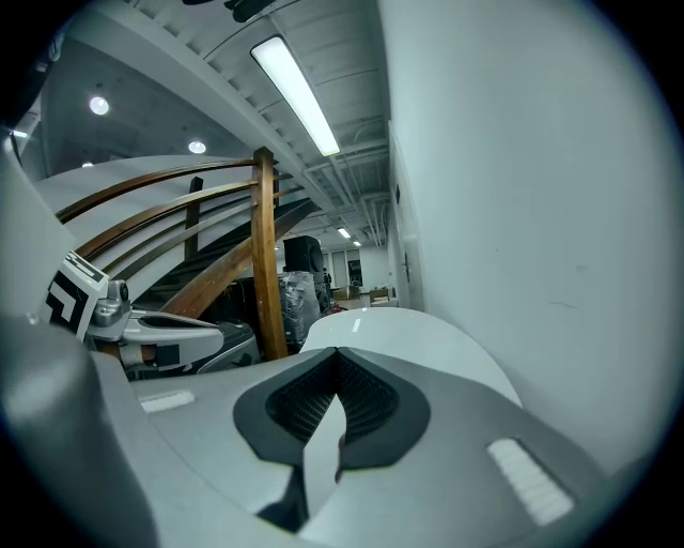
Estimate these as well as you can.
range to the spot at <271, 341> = 46.9 in
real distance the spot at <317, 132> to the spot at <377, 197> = 59.8 in
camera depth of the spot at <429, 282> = 33.3 in
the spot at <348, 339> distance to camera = 21.7 in
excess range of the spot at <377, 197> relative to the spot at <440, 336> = 76.5 in
